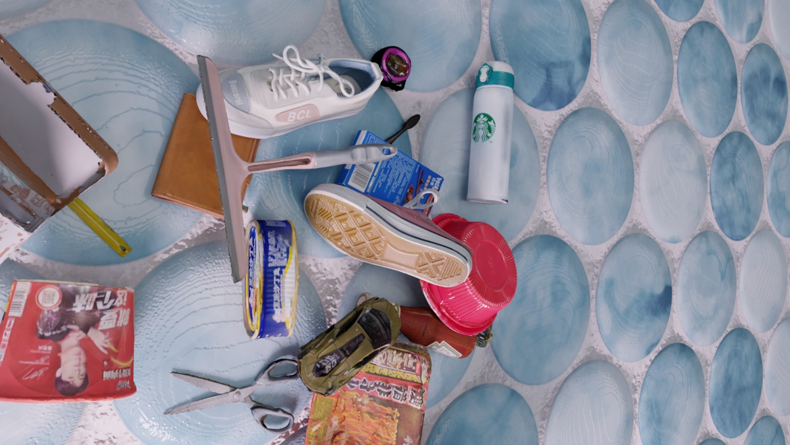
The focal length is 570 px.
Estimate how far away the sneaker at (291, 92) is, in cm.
70.3
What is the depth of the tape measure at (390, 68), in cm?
82.2
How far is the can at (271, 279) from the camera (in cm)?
70.3
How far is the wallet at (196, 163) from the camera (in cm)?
68.4
